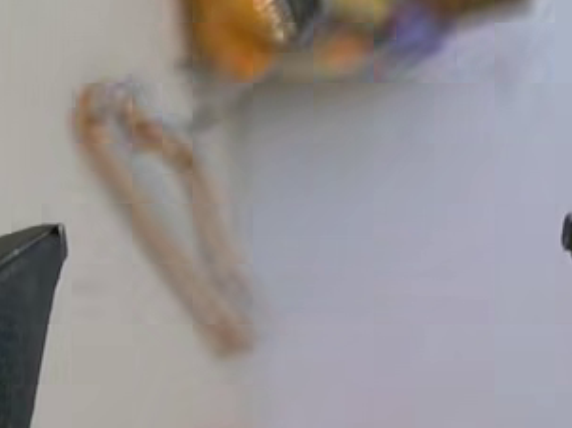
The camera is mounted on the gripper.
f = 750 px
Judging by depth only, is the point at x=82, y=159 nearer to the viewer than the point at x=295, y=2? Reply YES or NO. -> YES
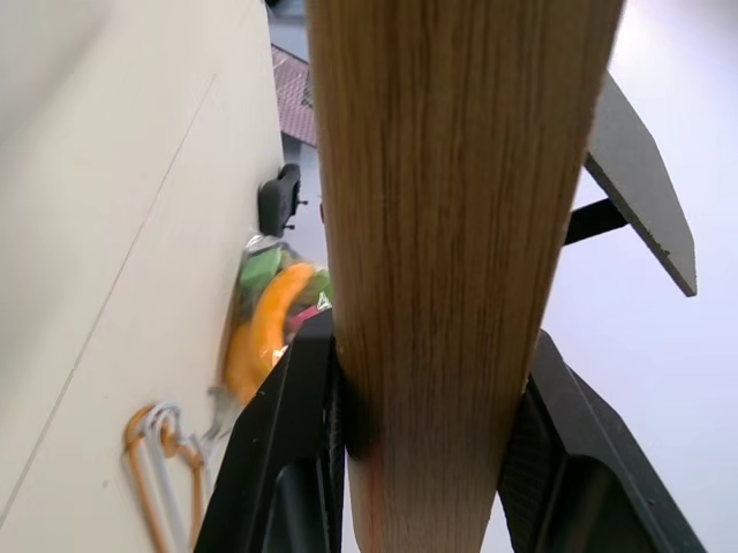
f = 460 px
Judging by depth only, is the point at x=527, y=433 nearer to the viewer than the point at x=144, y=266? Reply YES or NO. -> YES
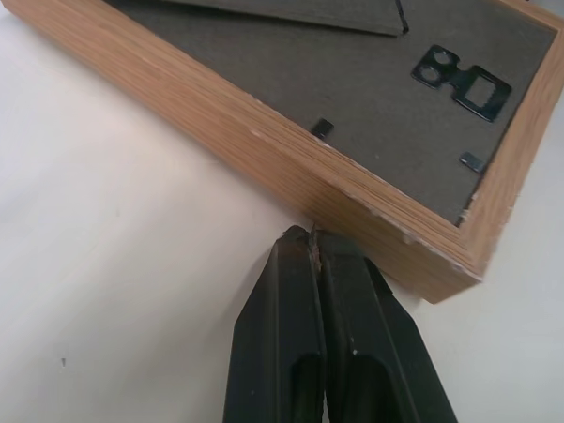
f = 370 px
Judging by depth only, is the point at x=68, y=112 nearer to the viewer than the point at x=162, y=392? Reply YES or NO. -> NO
